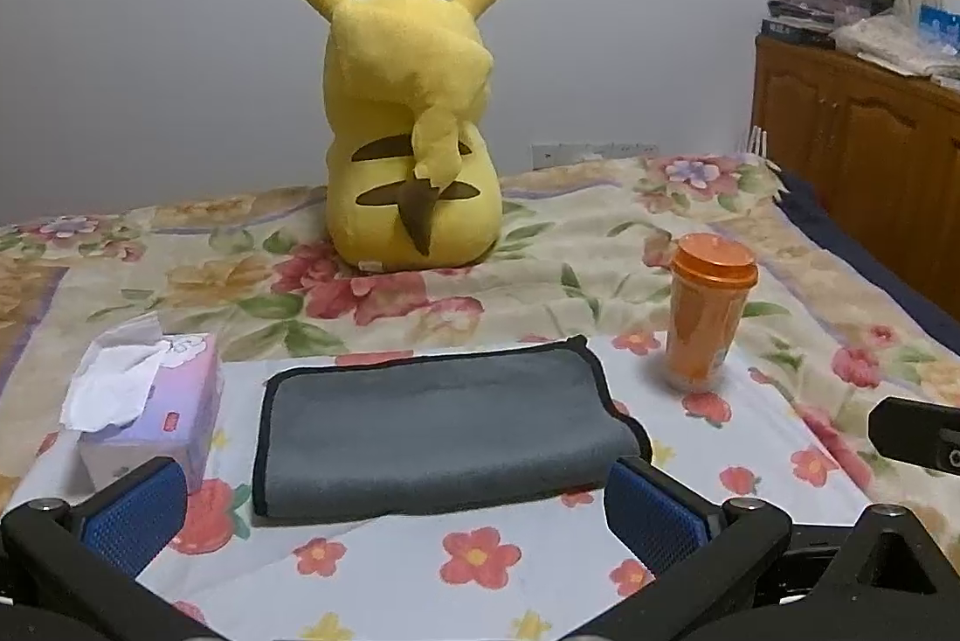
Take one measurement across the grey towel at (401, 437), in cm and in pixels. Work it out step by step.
Real size: about 29.9 cm
Endpoints: (256, 453), (621, 414)
Size in pixels = sqrt((621 - 256)^2 + (453 - 414)^2) = 367 px
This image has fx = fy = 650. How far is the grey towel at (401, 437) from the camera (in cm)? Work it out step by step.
Distance from the camera = focal length * real size / size in pixels = 650 * 29.9 / 367 = 53.0 cm
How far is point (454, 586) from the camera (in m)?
0.39
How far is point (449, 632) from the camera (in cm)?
35.9
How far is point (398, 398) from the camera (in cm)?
55.8
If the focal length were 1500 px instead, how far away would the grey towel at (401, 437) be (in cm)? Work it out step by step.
Distance from the camera = focal length * real size / size in pixels = 1500 * 29.9 / 367 = 122.2 cm
